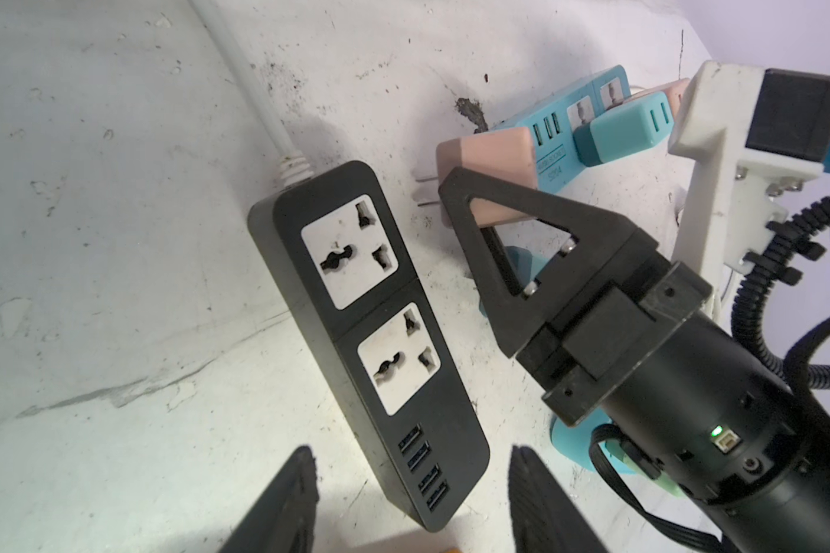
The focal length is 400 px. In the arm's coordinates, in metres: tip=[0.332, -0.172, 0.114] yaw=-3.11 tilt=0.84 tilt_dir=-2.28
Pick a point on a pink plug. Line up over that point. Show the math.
Pink plug: at (494, 156)
Spot straight below the gripper: (276, 393)
Error right in the picture ≈ 0.082 m
Error up in the picture ≈ 0.101 m
Picture right, in the arm's axes = (cos(yaw), sin(yaw)) = (cos(-3.11), sin(-3.11)) = (-1.000, -0.032)
Picture up, in the arm's axes = (-sin(yaw), cos(yaw)) = (0.032, -1.000)
Move = error right × picture right + error up × picture up = 0.082 × (-1.000, -0.032) + 0.101 × (0.032, -1.000) = (-0.079, -0.104) m
Goal = tip + move = (0.332, -0.172) + (-0.079, -0.104) = (0.253, -0.276) m
Distance to move = √((-0.079)² + (-0.104)²) = 0.131 m
Lined up to begin with (within 0.02 m)? 0.131 ≥ 0.02, so no
